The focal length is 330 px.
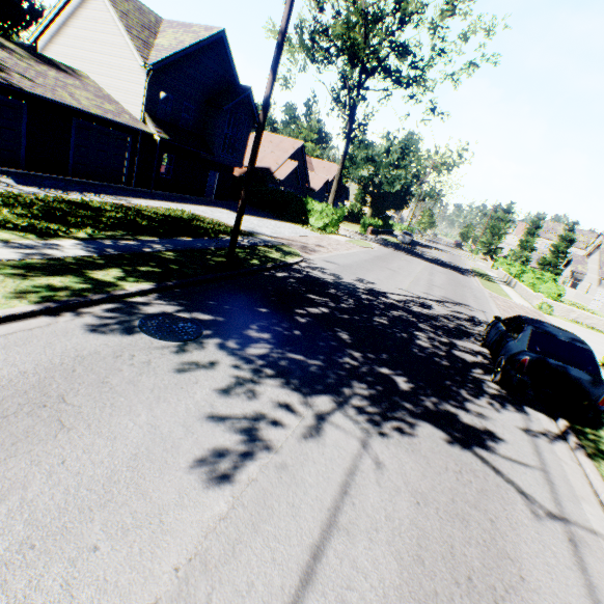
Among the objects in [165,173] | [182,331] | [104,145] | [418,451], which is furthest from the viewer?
[165,173]

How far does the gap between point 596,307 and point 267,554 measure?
45.9 metres

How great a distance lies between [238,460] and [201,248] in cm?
907

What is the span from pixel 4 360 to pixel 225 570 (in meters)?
3.74

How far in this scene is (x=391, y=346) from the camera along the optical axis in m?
8.56

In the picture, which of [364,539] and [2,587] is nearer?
[2,587]

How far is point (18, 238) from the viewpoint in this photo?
769cm

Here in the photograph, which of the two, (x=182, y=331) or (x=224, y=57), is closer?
(x=182, y=331)

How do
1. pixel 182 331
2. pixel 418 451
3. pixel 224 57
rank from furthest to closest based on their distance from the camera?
1. pixel 224 57
2. pixel 182 331
3. pixel 418 451

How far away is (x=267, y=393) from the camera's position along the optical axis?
5.16 metres

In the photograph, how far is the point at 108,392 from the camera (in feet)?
13.9

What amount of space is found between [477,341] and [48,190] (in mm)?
17480

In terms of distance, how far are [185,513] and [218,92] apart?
2763 centimetres

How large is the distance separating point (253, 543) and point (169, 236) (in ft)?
36.1

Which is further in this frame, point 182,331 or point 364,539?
point 182,331

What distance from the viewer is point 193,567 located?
275cm

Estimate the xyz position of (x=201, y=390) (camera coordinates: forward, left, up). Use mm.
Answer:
(4781, 1431, -1260)

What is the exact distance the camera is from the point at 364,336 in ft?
28.3

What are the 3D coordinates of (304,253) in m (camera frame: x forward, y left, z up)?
(16.87, -0.13, 2.48)

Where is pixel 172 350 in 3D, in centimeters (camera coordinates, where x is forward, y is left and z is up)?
(551, 214, -79)

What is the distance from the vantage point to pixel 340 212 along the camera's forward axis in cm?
2844

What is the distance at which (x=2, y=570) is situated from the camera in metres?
2.39

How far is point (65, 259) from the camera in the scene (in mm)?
7342
